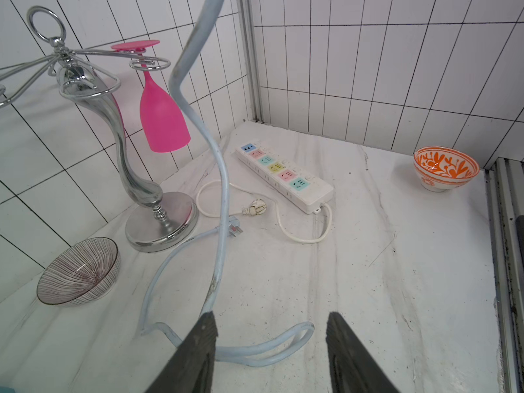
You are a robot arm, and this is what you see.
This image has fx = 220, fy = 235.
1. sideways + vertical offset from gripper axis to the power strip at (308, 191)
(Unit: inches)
3.5 inches right, 4.4 inches down.
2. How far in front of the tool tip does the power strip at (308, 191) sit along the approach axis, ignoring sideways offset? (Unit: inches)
14.0 inches.
